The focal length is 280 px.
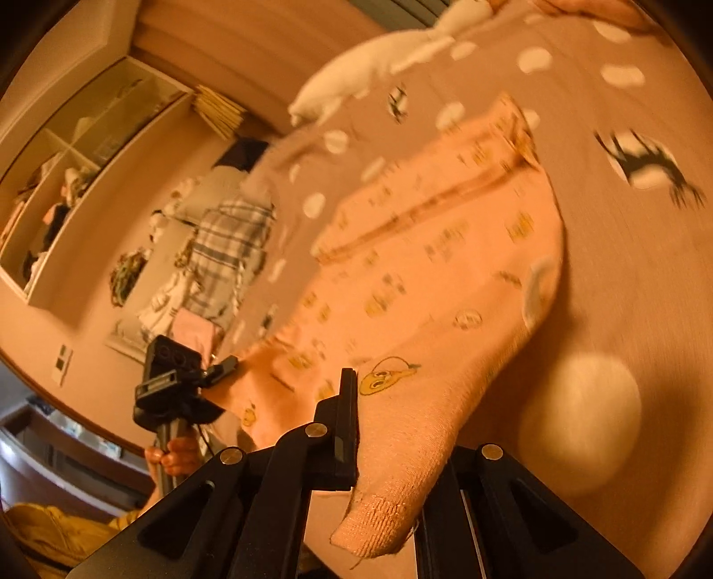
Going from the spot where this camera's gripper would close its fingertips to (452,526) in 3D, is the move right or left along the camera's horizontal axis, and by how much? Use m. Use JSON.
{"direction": "right", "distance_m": 0.020}

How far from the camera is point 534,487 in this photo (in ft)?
0.16

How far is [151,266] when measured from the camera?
3.417 feet

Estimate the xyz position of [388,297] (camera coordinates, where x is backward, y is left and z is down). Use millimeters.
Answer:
(-241, -29, -8)

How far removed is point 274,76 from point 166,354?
1.59 meters

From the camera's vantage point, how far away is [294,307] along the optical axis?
1.374ft

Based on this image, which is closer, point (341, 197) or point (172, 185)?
point (341, 197)

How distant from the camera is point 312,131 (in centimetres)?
61.8

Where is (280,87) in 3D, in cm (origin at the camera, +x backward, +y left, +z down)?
(-116.3, 43.2, -125.9)

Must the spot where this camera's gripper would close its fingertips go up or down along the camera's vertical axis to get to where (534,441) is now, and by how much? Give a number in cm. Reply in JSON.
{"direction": "down", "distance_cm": 2.4}

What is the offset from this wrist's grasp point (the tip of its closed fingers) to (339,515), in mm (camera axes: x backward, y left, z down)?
(-17, 12, 105)

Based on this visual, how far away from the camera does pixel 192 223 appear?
124.7 centimetres

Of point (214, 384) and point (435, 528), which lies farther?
point (214, 384)

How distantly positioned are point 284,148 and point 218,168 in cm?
87.8

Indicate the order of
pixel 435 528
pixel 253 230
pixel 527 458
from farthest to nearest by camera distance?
pixel 253 230 > pixel 527 458 > pixel 435 528

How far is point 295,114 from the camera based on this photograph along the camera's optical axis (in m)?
0.69

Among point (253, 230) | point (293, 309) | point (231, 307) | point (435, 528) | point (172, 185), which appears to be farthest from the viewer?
point (172, 185)

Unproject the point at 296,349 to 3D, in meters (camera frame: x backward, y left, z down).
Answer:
(-0.298, 0.066, 0.047)

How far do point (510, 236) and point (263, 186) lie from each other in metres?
1.05

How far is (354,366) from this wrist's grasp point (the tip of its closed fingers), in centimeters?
9.5

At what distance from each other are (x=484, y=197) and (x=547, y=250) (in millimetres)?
98

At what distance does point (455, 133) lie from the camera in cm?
31.1

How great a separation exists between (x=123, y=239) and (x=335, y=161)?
4.546 feet

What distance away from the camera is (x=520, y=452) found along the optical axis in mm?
96

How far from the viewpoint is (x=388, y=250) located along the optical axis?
0.934 ft

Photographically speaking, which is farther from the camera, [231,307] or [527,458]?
[231,307]

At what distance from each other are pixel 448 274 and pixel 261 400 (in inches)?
7.51
